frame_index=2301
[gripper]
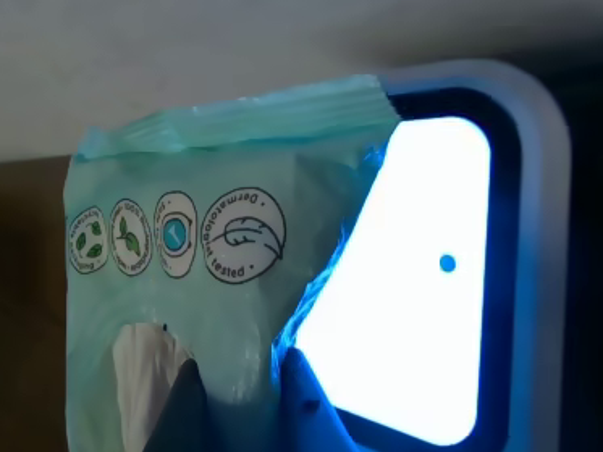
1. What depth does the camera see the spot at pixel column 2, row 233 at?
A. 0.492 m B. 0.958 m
A
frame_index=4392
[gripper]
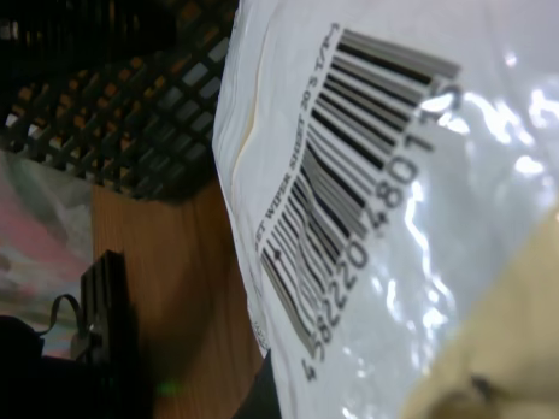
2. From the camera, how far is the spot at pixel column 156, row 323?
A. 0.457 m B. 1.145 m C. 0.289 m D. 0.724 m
A
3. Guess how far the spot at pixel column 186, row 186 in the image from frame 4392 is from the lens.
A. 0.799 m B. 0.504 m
B
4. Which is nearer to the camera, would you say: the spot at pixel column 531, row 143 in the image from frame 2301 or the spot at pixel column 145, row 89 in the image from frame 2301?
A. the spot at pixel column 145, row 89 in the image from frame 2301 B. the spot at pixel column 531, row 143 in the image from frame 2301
B
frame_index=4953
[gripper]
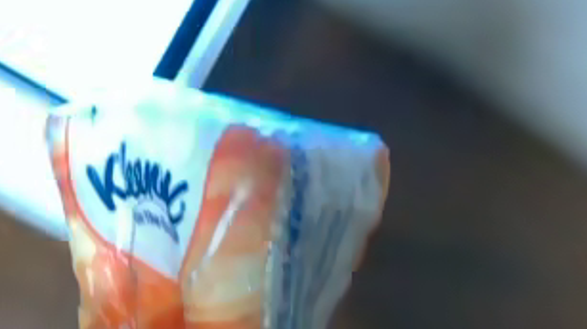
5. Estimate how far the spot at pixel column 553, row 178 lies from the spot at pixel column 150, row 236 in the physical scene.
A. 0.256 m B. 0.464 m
A
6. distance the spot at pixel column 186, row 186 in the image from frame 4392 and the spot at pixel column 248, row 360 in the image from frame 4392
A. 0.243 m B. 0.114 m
A
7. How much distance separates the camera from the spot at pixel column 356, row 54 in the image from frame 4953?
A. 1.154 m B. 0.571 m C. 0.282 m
C
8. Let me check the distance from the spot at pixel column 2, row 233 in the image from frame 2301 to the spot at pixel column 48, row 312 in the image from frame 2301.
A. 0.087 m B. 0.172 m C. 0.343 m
B
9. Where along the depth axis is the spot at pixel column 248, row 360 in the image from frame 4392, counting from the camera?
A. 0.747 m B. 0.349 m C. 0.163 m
B
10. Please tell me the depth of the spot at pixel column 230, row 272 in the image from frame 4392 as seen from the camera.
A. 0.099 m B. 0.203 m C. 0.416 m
C
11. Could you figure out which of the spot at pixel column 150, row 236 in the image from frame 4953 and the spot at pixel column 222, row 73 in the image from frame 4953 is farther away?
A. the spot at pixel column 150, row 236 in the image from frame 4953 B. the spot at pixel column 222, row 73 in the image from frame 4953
B
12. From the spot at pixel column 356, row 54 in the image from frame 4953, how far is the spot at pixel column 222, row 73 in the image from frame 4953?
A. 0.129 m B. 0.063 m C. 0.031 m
B
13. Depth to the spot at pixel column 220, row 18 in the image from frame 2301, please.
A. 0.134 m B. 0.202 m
B
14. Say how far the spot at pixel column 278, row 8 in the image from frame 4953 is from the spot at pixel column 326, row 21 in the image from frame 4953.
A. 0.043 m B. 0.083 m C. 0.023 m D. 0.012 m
C
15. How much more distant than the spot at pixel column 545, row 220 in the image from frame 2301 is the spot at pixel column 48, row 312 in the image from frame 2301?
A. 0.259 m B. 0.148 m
A
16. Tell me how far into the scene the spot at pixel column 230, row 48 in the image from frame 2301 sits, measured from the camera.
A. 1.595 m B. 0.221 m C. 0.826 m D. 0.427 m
B
